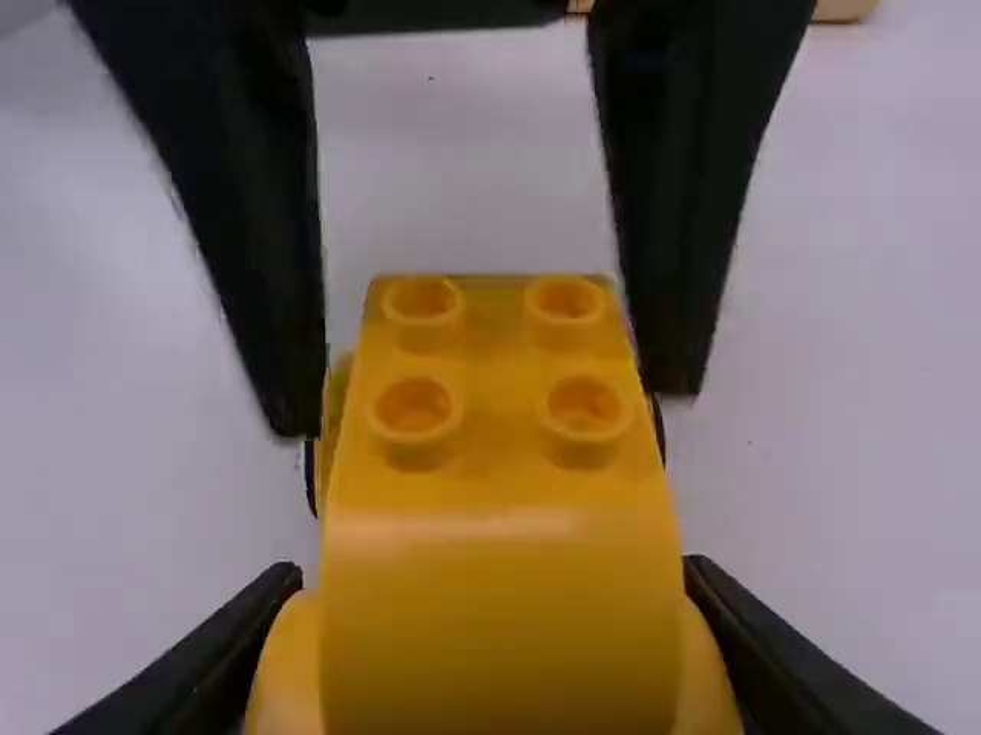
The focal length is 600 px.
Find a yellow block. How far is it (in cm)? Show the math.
Location: (501, 558)
Edge pixels: (325, 505), (670, 505)
Span in the image = 670 - 325 = 345 px
True span ≈ 3.5 cm
Depth = focal length * true span / span in the image = 600 * 3.5 / 345 = 6.1 cm
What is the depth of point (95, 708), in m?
0.06
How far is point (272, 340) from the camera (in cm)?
7.5
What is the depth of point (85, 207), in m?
0.21
